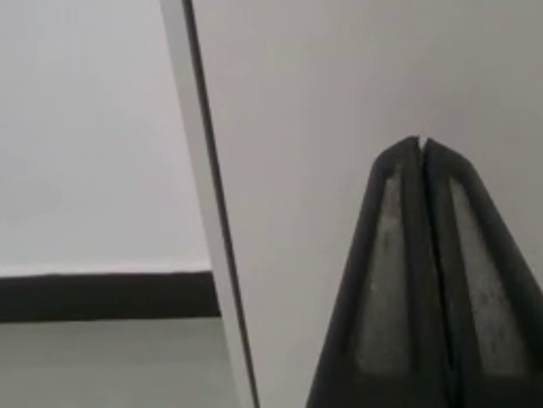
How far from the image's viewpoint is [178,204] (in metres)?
0.70

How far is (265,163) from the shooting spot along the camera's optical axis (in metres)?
0.31

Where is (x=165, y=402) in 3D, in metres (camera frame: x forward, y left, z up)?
(0.718, 0.102, -0.199)

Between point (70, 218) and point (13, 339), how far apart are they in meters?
0.17

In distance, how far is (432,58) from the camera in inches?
10.90

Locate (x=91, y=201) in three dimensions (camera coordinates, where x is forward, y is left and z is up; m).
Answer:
(0.703, 0.170, 0.002)

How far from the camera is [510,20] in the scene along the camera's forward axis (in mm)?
264

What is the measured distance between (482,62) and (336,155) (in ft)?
0.25

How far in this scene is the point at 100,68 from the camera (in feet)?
1.99

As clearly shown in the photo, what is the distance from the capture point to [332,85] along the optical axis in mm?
286

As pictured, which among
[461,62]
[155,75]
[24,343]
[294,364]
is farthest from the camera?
[24,343]

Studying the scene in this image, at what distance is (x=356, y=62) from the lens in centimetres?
27.9

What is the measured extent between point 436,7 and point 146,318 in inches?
23.48

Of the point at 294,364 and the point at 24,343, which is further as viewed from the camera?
the point at 24,343

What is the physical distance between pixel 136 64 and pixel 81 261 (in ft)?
0.81

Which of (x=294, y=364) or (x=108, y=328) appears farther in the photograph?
(x=108, y=328)

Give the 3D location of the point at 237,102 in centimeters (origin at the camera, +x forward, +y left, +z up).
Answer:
(29.2, 1.3, 4.2)

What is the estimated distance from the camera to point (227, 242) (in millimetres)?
344

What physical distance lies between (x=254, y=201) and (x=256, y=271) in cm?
4.6

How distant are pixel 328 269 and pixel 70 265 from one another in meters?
0.47

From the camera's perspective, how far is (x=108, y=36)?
0.59m

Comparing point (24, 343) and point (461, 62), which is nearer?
point (461, 62)

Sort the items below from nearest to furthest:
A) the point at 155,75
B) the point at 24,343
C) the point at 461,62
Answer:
1. the point at 461,62
2. the point at 155,75
3. the point at 24,343
